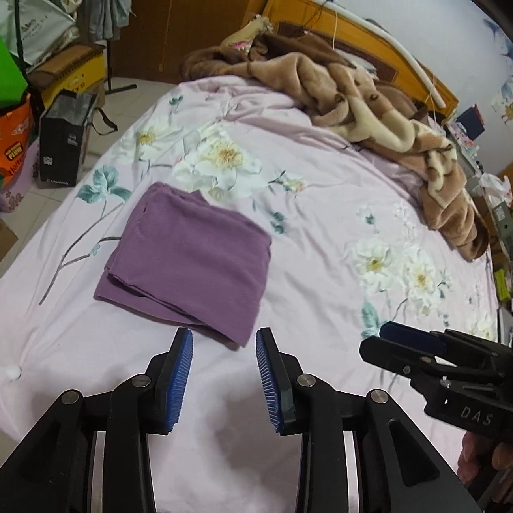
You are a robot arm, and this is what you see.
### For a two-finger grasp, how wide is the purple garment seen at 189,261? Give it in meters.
0.21 meters

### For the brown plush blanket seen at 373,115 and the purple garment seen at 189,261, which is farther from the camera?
the brown plush blanket

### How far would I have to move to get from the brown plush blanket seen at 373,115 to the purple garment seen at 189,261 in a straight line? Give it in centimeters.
62 centimeters

